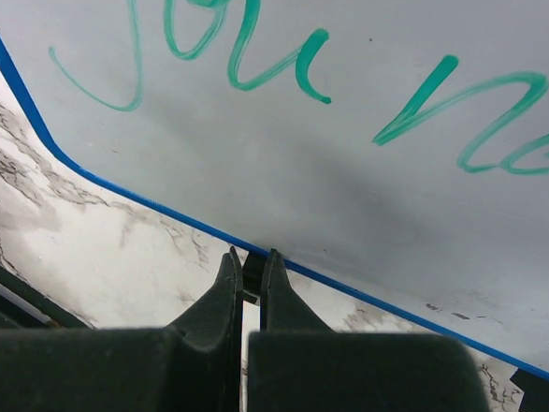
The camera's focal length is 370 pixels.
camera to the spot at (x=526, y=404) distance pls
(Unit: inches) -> Approximately 7.7 in.
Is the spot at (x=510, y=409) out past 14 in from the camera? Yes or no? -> No.
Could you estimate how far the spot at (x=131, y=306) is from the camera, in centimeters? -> Maybe 21.6 cm.
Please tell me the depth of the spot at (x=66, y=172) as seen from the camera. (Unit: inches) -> Somewhere near 7.6 in.
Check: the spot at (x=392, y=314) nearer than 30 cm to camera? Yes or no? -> Yes.
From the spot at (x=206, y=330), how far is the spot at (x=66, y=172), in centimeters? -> roughly 15.6 cm
